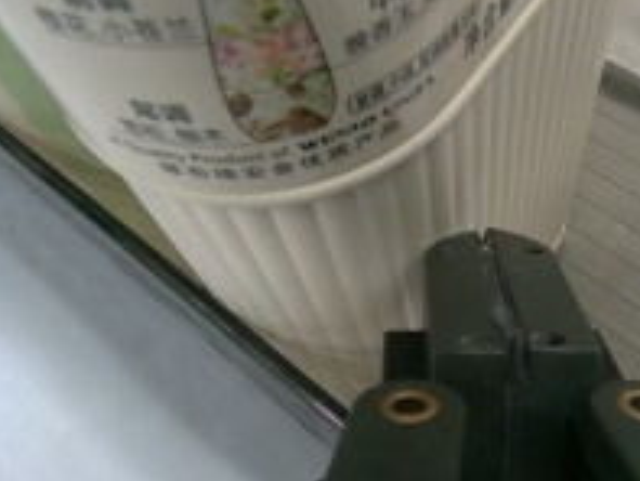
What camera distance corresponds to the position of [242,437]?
0.611ft

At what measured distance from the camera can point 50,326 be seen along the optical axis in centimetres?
21.3

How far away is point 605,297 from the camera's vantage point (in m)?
0.18

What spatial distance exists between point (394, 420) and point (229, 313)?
0.177ft

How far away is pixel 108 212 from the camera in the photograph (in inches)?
5.27

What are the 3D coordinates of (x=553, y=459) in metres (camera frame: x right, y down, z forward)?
(0.026, 0.024, 0.074)

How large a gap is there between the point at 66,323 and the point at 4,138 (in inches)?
3.15

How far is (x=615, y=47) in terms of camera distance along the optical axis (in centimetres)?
21.6

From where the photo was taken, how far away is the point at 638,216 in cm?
19.4

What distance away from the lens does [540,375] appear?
2.89 inches

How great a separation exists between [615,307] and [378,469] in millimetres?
143

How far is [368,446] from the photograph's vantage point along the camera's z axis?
6.4 cm

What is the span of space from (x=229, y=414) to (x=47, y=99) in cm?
9.4

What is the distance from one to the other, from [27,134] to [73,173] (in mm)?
14

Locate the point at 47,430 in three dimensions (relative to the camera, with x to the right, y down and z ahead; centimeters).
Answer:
(-7.1, 5.1, 19.8)

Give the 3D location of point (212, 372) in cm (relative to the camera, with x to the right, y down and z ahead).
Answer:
(-2.8, 3.6, 19.7)

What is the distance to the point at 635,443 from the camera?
61 mm
